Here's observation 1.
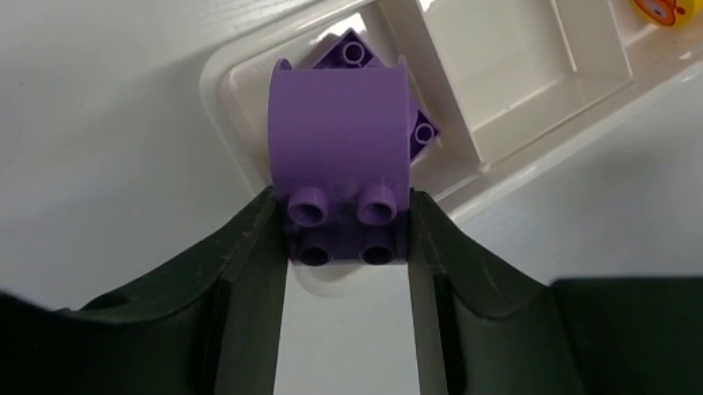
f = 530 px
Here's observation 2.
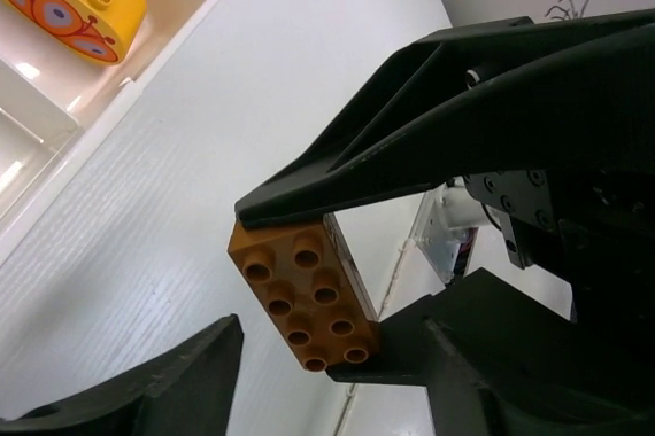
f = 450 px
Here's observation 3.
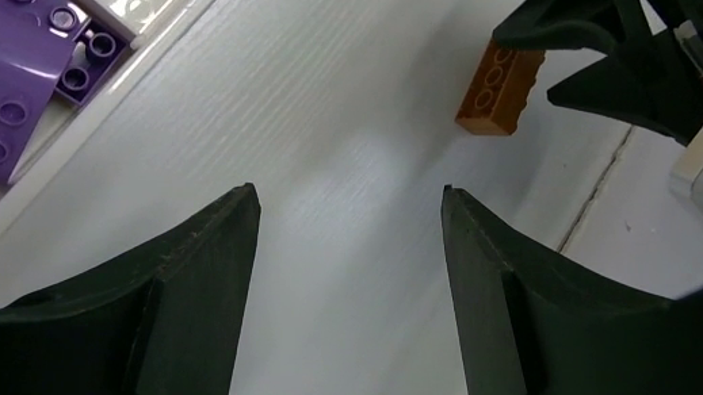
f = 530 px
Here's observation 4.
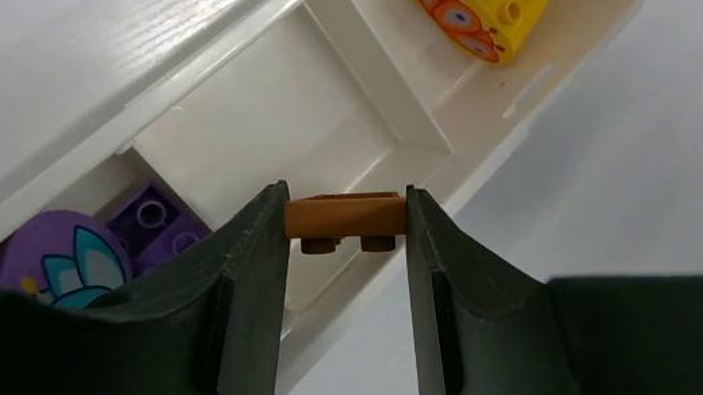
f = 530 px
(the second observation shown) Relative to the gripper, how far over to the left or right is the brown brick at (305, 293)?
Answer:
0.7 centimetres left
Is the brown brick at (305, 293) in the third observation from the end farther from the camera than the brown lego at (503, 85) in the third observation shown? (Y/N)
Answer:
N
